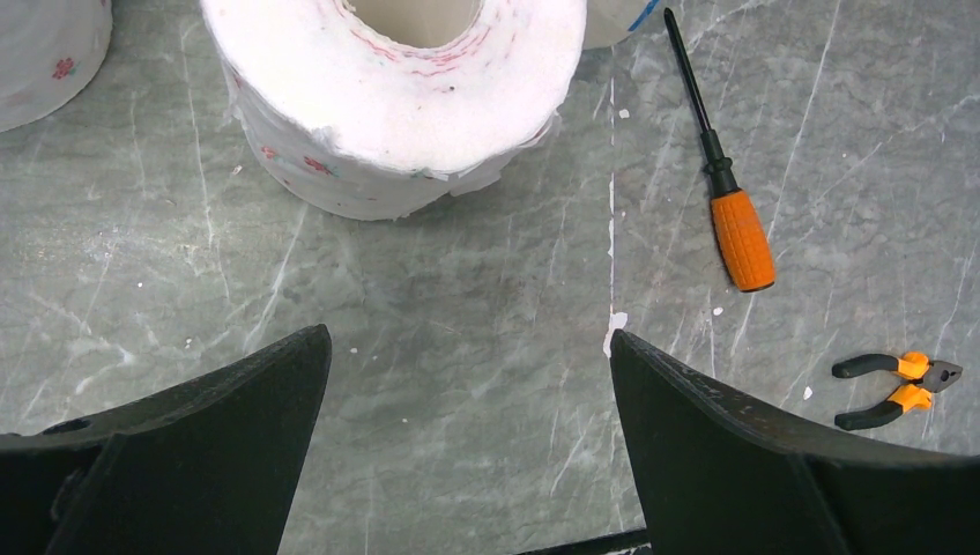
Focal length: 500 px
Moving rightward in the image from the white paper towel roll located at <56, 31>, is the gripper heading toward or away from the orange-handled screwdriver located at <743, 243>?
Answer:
toward
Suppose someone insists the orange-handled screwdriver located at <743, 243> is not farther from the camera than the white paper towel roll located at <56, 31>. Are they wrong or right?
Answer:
wrong
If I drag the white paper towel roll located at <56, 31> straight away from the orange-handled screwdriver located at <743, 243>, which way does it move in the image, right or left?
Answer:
left
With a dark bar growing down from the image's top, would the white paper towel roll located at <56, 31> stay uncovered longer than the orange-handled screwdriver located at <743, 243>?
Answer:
no
